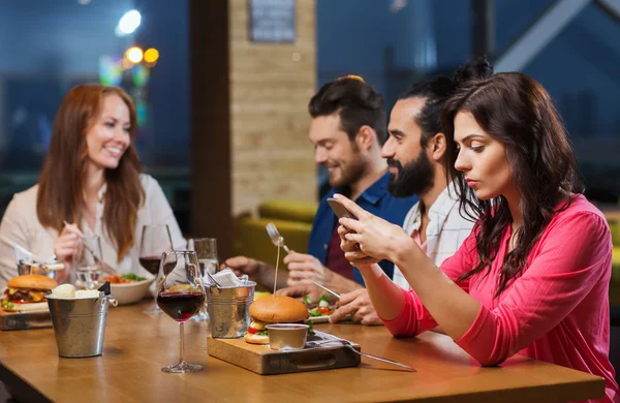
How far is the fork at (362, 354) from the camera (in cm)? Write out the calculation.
Edges: (307, 343), (415, 370)
Physical size ~ 23.4 cm
Size in the image = sqrt((415 - 307)**2 + (370 - 343)**2) = 111 px
Focal length ~ 940 px
Distance from the camera = focal length * physical size / size in the image = 940 * 23.4 / 111 = 198.2 cm
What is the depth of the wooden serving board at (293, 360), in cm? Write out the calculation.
Edges: (208, 354), (361, 360)
Physical size ~ 31.5 cm
Size in the image = sqrt((361 - 208)**2 + (360 - 354)**2) = 153 px
Distance from the camera = focal length * physical size / size in the image = 940 * 31.5 / 153 = 193.5 cm
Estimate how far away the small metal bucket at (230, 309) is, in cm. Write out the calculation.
Edges: (231, 287), (230, 338)
Physical size ~ 11.8 cm
Size in the image = sqrt((231 - 230)**2 + (338 - 287)**2) = 51 px
Distance from the camera = focal length * physical size / size in the image = 940 * 11.8 / 51 = 217.5 cm
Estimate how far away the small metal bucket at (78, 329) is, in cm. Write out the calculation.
Edges: (77, 297), (77, 358)
Physical size ~ 13.8 cm
Size in the image = 358 - 297 = 61 px
Distance from the camera = focal length * physical size / size in the image = 940 * 13.8 / 61 = 212.7 cm
